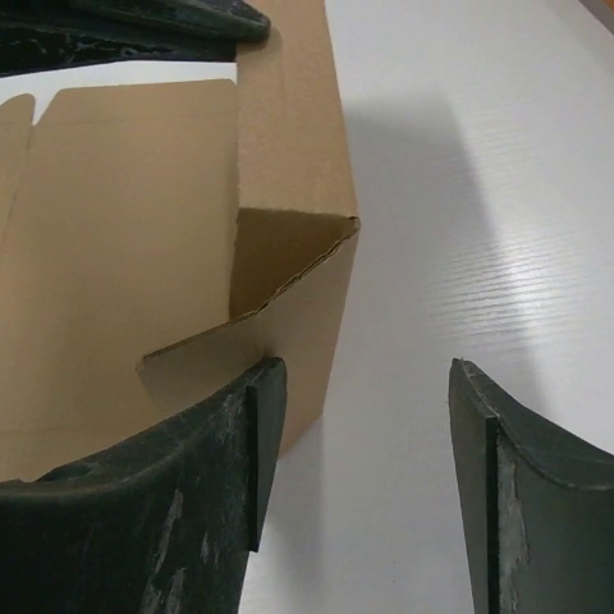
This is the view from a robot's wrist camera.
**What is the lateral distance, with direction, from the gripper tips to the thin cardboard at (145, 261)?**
left: 0.123 meters

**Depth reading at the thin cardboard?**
approximately 0.294 meters

